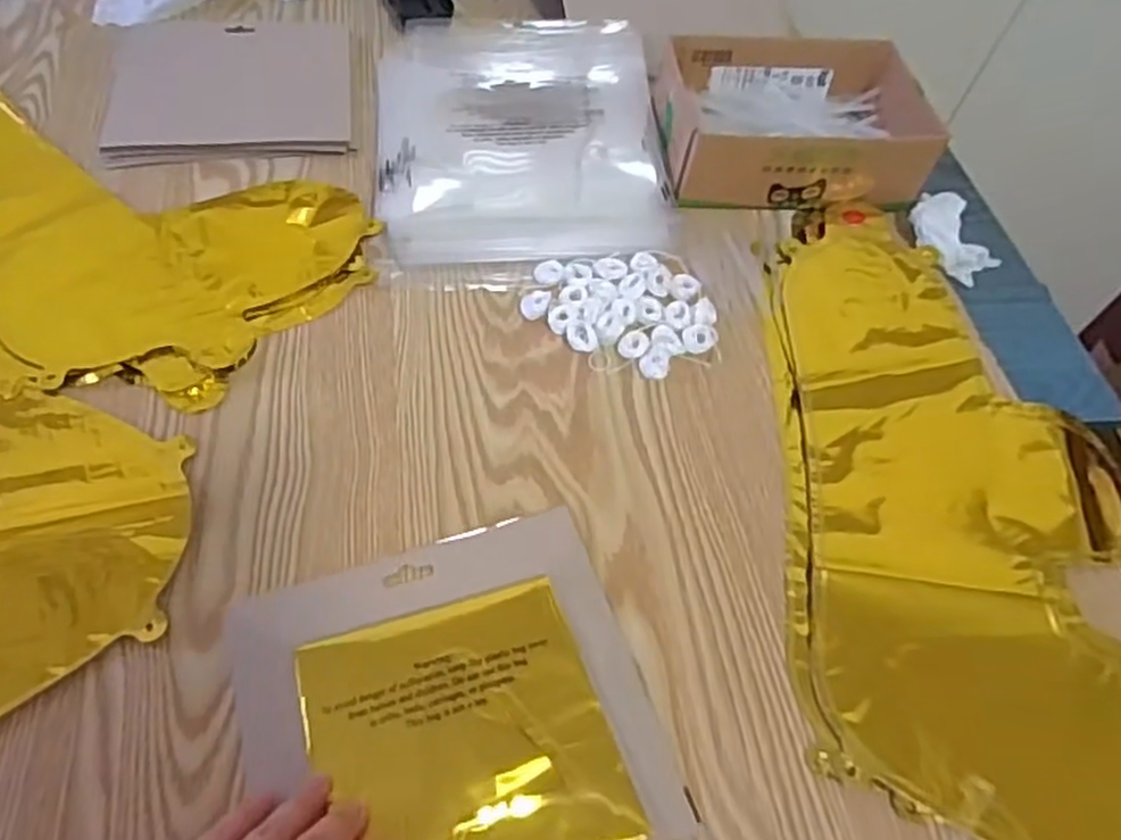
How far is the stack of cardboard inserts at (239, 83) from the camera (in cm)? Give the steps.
Edges: (108, 96), (351, 87)
Actual span: about 20.8 cm
Apparent span = sqrt((351 - 108)^2 + (96 - 87)^2) = 243 px
Focal length: about 820 px
Distance = focal length * actual span / apparent span = 820 * 20.8 / 243 = 70.2 cm
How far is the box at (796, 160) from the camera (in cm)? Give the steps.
Edges: (657, 125), (943, 125)
Actual span: about 22.4 cm
Apparent span = 943 - 657 = 286 px
Distance = focal length * actual span / apparent span = 820 * 22.4 / 286 = 64.2 cm
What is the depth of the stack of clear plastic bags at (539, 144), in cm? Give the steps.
Edges: (375, 165), (662, 165)
Actual span: about 22.9 cm
Apparent span = 662 - 375 = 287 px
Distance = focal length * actual span / apparent span = 820 * 22.9 / 287 = 65.4 cm
